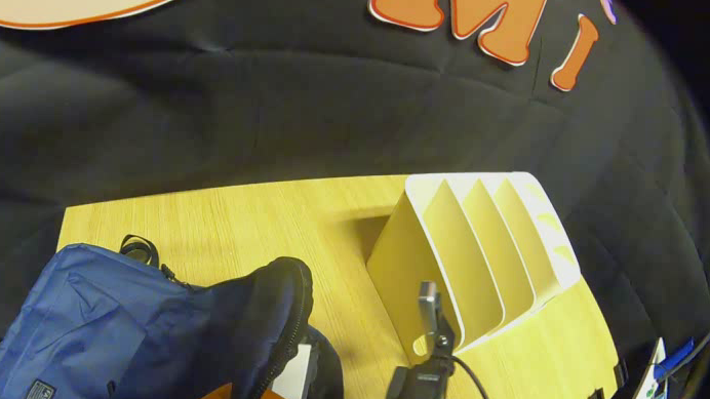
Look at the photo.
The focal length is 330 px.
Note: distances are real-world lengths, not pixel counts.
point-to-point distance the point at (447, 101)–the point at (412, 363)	0.497 meters
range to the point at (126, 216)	0.480 meters
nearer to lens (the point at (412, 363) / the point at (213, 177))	the point at (412, 363)
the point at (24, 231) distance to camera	0.358 meters
